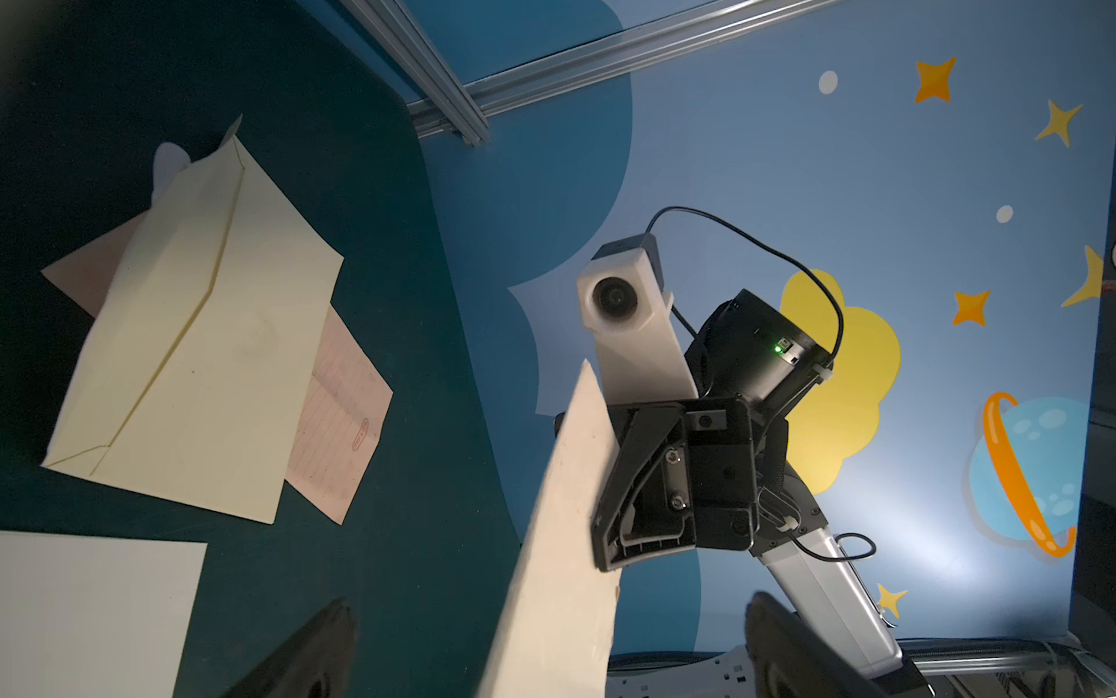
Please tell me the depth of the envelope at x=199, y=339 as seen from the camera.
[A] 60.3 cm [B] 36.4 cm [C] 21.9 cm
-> [C]
